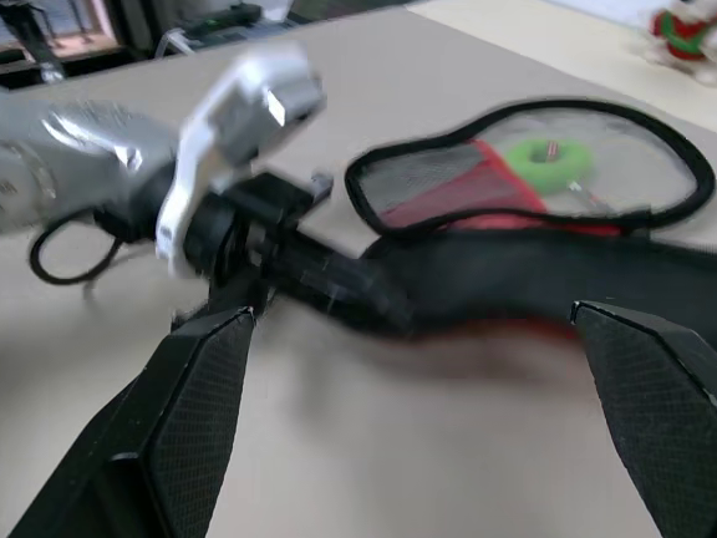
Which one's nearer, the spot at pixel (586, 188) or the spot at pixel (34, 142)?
the spot at pixel (34, 142)
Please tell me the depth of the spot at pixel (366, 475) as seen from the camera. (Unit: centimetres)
21.9 cm
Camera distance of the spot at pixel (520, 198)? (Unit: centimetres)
35.7 cm
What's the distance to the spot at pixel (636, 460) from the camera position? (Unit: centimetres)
8.1 cm
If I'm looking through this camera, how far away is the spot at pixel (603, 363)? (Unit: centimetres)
9.4 cm
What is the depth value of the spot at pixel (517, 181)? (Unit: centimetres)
37.3 cm
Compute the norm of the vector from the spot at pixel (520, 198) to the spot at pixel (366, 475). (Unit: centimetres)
23.1 cm
